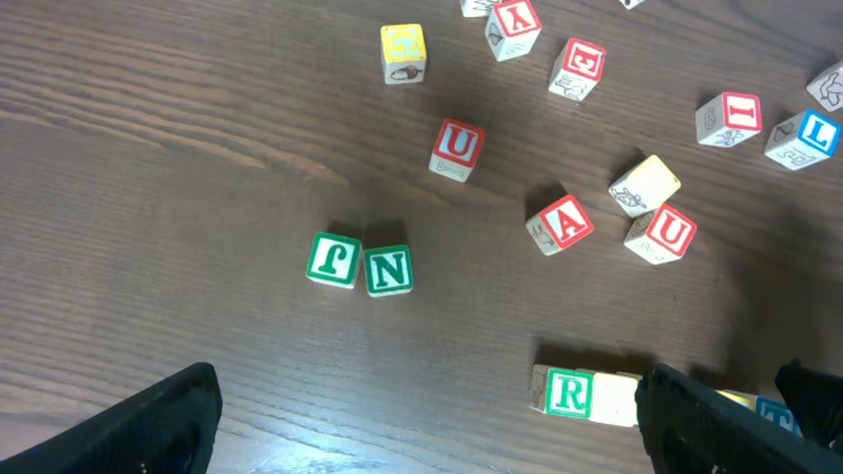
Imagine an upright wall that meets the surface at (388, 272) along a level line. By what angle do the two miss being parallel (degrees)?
89°.
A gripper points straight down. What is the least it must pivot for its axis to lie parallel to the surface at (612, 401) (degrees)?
90°.
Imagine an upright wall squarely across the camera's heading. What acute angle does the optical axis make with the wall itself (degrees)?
13°.
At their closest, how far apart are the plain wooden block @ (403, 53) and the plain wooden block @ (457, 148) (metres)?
0.048 m.
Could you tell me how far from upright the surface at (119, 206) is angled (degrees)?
90°.
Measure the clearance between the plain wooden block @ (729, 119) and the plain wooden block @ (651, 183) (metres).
0.061 m.
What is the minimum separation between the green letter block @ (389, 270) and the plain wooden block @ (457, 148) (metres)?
0.065 m.
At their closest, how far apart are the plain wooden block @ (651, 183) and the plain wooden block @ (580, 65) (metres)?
0.067 m.
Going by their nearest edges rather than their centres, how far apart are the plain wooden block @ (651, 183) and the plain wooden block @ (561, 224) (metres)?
0.042 m.
